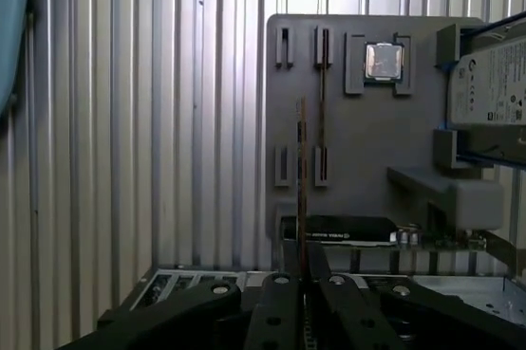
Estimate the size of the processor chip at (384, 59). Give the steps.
Actual size ~ 3.5 cm
Endpoints: (384, 43), (384, 82)
Size in pixels = 82 - 43 = 39 px
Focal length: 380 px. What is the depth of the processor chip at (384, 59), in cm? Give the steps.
Depth = focal length * actual size / size in pixels = 380 * 3.5 / 39 = 34.1 cm
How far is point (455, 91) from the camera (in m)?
0.335
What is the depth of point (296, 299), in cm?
10.0
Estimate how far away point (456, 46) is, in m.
0.315
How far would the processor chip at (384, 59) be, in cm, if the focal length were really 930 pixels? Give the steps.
Depth = focal length * actual size / size in pixels = 930 * 3.5 / 39 = 83.5 cm
